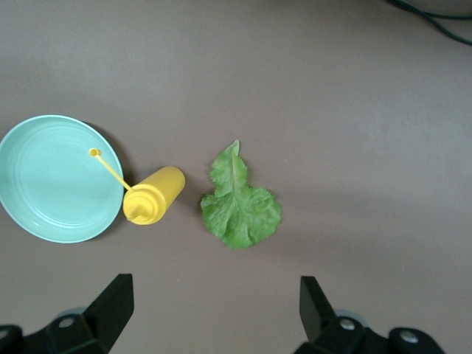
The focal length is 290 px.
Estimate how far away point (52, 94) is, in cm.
43.1
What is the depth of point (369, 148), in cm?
44.0
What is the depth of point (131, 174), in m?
0.452
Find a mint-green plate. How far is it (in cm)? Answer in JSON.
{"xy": [57, 191], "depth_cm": 45.2}
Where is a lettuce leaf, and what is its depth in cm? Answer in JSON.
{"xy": [241, 214], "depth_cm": 45.1}
